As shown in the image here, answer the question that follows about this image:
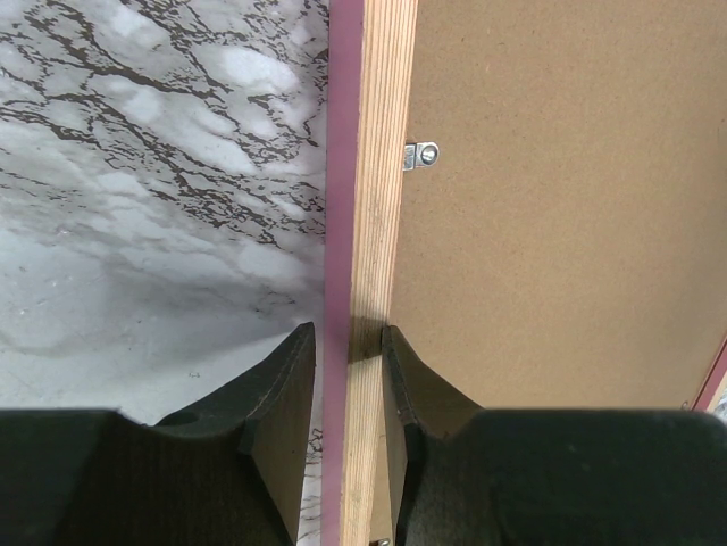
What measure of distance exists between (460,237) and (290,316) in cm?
6.8

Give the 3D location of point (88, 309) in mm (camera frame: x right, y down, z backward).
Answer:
(-77, 9, -121)

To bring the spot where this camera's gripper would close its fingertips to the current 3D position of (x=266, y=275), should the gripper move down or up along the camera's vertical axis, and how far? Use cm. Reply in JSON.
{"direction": "up", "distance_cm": 2.0}

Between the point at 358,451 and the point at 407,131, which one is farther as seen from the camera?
the point at 358,451

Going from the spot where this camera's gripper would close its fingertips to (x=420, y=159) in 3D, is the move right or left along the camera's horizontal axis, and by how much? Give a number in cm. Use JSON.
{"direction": "right", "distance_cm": 2.4}

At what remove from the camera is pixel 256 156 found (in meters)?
0.125

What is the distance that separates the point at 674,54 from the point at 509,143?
84 millimetres

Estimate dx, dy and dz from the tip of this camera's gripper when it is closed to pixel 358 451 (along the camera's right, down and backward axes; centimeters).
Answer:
(0.3, 5.0, -3.0)

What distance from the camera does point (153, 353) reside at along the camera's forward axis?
0.444 ft

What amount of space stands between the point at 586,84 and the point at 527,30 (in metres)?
0.036

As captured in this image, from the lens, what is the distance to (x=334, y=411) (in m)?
0.171

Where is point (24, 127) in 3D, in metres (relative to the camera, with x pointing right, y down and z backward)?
(-0.077, -0.034, -0.099)

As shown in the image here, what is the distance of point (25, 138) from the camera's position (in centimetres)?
10.0

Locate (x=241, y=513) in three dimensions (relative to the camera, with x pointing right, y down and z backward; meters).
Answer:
(-0.018, 0.034, -0.064)

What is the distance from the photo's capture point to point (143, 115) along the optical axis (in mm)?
108

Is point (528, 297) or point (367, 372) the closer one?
point (367, 372)

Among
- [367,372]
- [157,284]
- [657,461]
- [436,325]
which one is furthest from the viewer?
[436,325]

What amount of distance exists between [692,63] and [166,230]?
212mm

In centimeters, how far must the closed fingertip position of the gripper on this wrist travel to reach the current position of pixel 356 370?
1.5

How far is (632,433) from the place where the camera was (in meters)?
0.032

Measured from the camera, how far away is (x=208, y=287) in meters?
0.135

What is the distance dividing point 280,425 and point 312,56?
0.314ft

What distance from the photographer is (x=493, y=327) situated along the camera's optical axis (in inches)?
7.73

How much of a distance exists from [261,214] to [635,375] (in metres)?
0.269

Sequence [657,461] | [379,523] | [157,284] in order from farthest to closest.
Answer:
[379,523] > [157,284] > [657,461]

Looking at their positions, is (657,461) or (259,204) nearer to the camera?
(657,461)

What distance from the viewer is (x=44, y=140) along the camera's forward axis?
10.1 cm
